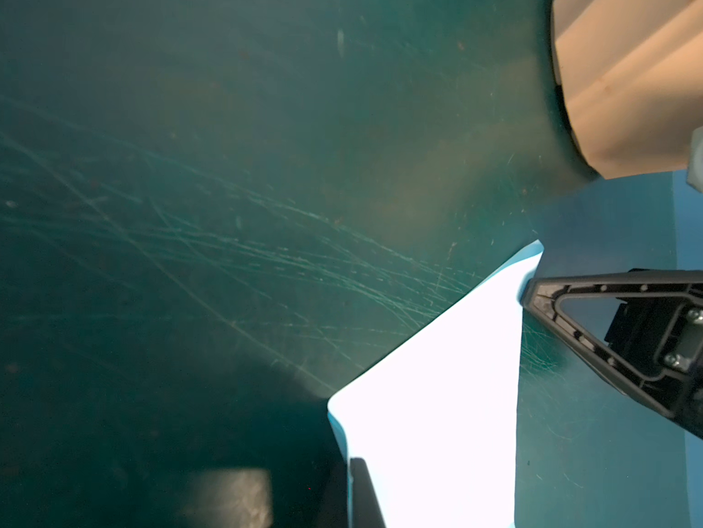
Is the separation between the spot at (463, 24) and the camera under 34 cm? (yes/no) yes
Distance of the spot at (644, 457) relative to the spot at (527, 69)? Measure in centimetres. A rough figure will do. ~33 cm
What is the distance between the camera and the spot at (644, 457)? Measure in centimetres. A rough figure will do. ~28 cm
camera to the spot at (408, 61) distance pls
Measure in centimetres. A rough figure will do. ~12 cm
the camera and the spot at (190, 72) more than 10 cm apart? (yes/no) no
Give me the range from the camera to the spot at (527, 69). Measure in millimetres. ~179 mm
